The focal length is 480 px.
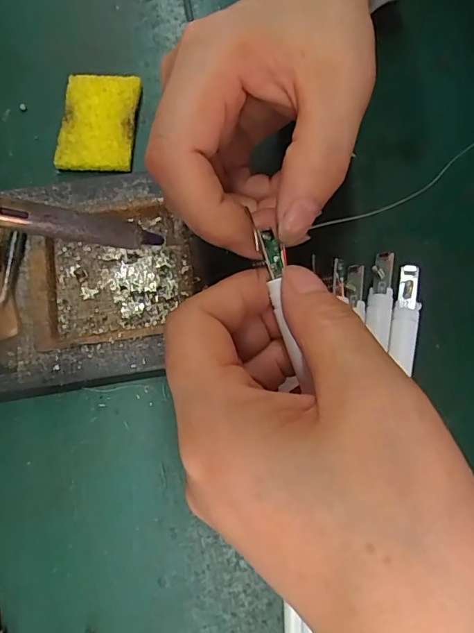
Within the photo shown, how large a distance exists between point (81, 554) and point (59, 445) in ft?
0.15

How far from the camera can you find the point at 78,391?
22.1 centimetres

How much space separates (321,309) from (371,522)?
6.1 centimetres

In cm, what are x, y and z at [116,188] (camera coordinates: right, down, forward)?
(-6.0, -6.3, 23.6)

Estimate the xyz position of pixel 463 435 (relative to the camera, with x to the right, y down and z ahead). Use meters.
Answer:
(0.103, 0.054, 0.215)

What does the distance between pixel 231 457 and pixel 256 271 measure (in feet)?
0.23

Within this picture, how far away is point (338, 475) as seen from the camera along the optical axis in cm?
11.1

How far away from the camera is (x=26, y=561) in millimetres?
203

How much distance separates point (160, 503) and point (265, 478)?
113 mm

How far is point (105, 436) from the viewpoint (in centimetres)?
21.6

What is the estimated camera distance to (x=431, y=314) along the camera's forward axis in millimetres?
231

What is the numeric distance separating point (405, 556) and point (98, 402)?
0.15 m

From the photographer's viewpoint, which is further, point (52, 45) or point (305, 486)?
point (52, 45)

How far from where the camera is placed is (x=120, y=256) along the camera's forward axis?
0.23 meters

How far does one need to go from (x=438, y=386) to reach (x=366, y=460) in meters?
0.13

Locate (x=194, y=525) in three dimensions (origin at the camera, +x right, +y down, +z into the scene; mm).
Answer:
(-19, 91, 207)

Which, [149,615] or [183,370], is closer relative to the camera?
[183,370]

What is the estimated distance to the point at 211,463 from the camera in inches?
4.69

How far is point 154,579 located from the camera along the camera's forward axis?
201mm

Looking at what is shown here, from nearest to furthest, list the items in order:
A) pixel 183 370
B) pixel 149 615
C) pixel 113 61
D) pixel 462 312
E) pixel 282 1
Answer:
1. pixel 183 370
2. pixel 282 1
3. pixel 149 615
4. pixel 462 312
5. pixel 113 61

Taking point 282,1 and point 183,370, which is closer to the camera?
point 183,370

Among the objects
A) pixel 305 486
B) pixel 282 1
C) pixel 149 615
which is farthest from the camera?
pixel 149 615

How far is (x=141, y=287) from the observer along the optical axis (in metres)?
0.23
